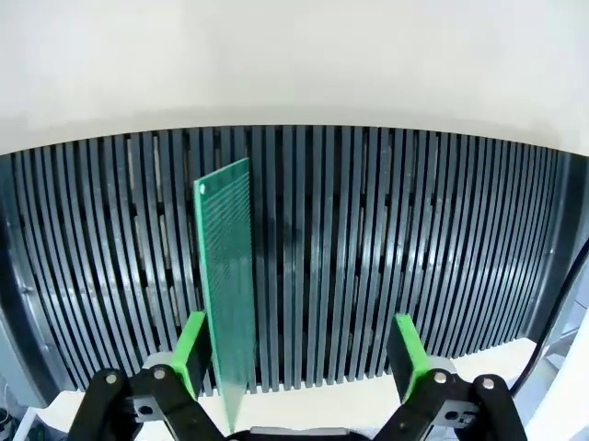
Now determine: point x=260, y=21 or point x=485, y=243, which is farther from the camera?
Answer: point x=485, y=243
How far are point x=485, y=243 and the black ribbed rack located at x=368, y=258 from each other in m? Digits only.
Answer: 0.093
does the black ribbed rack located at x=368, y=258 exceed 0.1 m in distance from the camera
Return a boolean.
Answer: true
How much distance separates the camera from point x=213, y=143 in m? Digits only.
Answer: 0.161
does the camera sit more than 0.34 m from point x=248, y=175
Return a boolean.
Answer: false
